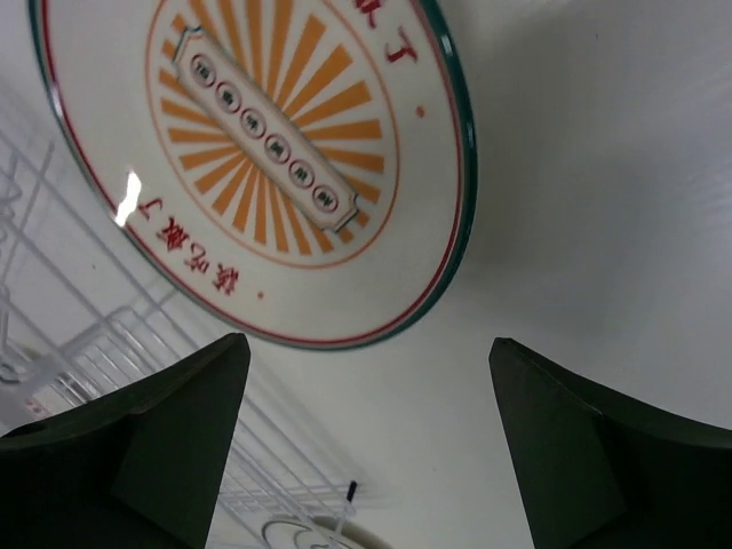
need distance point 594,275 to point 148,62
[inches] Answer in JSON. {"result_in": 8.0}
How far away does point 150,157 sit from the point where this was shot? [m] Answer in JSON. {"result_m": 0.225}
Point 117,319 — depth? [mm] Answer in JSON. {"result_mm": 357}
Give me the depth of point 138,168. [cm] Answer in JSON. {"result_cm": 22.8}
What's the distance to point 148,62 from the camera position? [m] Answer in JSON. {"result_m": 0.195}
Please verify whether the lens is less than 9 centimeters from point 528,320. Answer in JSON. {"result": false}
